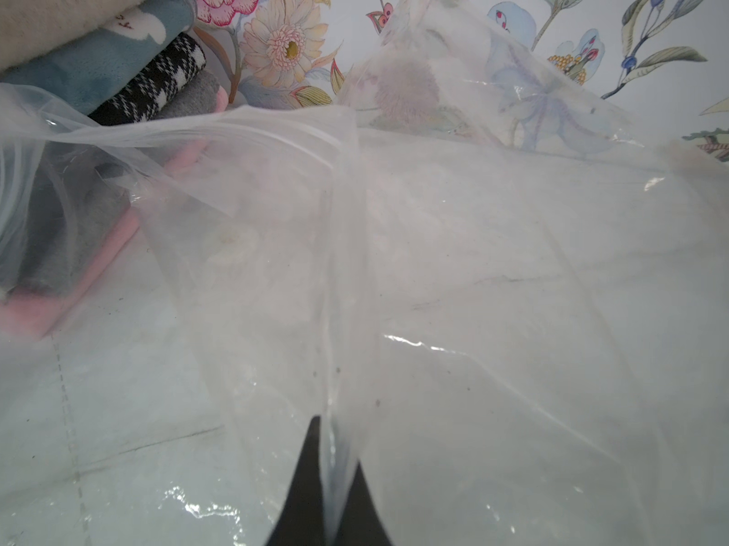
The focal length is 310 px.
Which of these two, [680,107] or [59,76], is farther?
[680,107]

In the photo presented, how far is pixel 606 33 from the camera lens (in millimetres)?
373

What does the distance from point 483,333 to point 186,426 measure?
0.219 m

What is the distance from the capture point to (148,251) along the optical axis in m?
0.260

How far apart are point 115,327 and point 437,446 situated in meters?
0.244

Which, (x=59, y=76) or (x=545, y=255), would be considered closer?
(x=59, y=76)

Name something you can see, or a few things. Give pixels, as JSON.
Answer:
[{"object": "clear vacuum bag", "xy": [468, 284]}]

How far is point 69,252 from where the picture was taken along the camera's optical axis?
20.7 centimetres

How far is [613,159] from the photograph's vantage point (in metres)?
0.420

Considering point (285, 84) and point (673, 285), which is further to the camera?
point (285, 84)

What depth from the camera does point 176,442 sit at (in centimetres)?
17.8

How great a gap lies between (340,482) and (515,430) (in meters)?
0.180

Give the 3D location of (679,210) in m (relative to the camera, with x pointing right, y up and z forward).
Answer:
(0.327, 0.062, 0.366)

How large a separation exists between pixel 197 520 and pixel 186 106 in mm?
373

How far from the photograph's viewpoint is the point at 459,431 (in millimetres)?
206

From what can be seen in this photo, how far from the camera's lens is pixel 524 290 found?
28.0 cm

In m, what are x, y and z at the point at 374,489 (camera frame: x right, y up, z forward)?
(0.004, -0.115, 0.181)

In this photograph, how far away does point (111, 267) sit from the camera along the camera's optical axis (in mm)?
247
